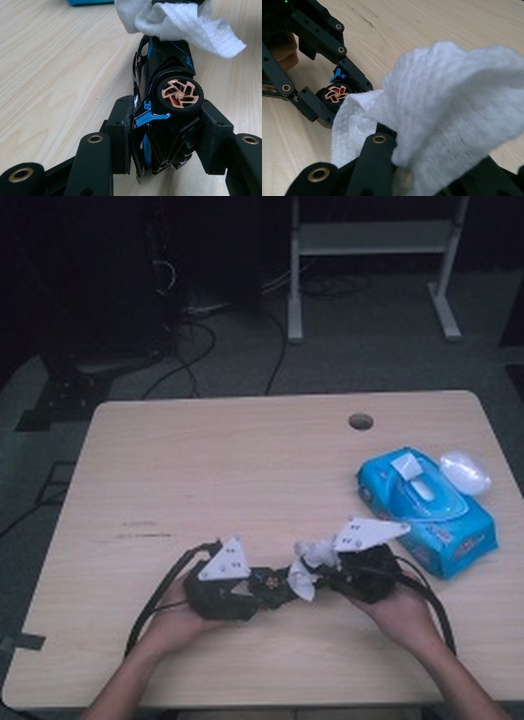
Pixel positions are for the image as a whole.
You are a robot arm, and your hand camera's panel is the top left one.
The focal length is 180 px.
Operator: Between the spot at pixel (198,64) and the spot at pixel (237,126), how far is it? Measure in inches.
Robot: 2.9
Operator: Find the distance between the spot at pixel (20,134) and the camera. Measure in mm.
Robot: 150
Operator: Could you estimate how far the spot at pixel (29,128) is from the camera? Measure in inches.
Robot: 6.0
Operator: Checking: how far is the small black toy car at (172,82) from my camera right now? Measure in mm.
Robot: 79
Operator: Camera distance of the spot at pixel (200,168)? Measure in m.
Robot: 0.120
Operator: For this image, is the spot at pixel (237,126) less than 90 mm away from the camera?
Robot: nope
